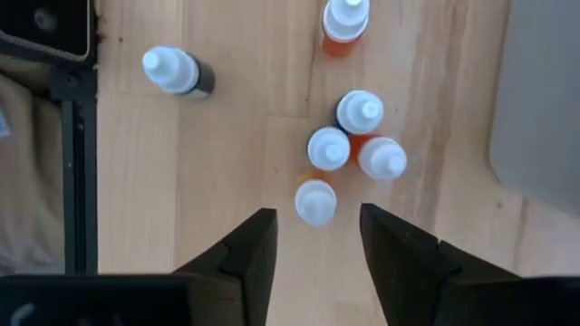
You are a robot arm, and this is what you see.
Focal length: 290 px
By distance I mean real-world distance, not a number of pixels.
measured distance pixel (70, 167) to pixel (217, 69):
0.098 metres
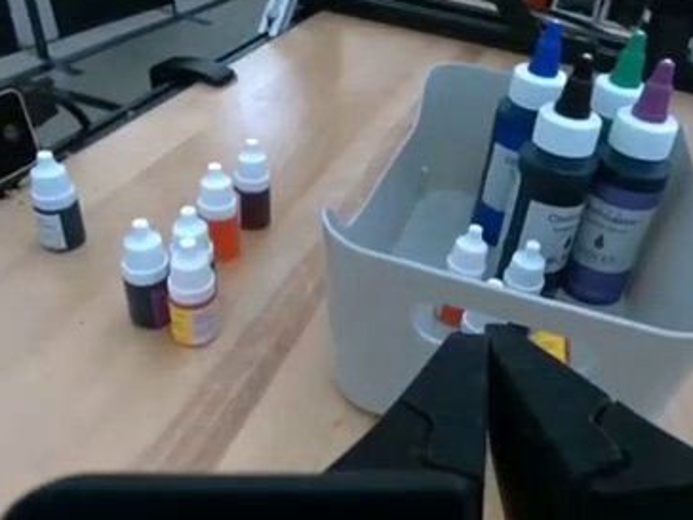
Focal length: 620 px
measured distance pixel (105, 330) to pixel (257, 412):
0.078 metres
